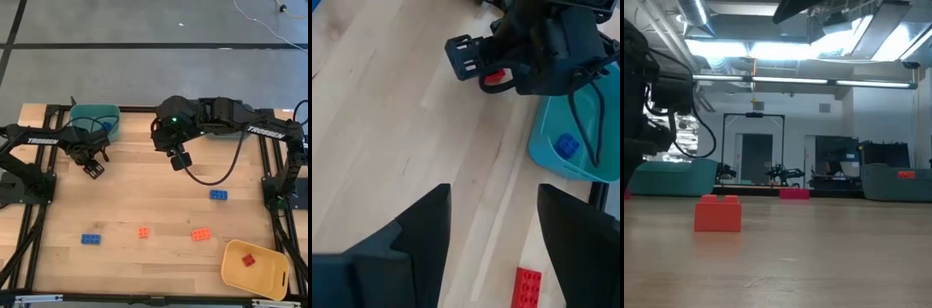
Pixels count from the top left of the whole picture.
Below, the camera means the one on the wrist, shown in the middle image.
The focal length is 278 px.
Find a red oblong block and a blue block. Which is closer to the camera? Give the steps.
Red oblong block: pixel (528, 287), depth: about 40.0 cm
Blue block: pixel (566, 146), depth: about 47.2 cm
Comparison: 40.0 < 47.2
Answer: red oblong block
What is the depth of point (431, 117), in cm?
42.4
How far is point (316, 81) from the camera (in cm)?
37.7
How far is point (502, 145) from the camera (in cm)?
45.5
